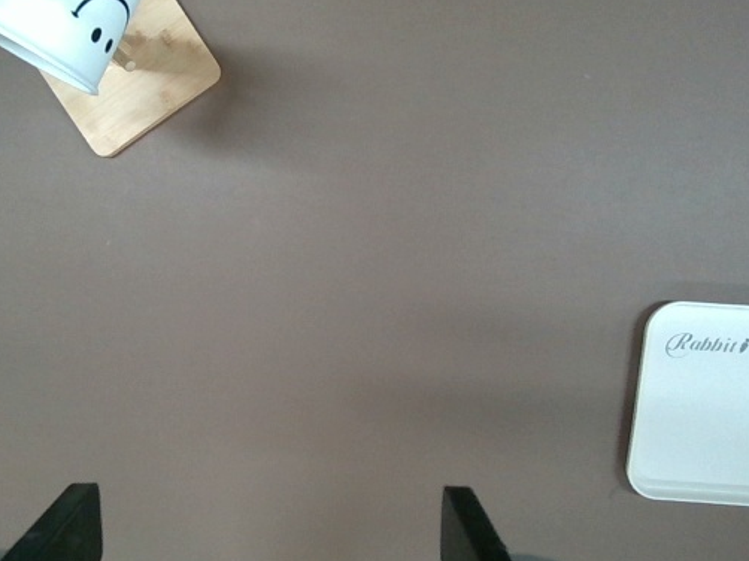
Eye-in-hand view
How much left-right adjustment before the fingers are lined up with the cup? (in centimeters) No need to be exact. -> 13 to the left
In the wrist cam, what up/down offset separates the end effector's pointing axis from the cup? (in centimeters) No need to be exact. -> 21 up
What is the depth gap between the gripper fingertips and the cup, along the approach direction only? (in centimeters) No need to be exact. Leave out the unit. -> 19
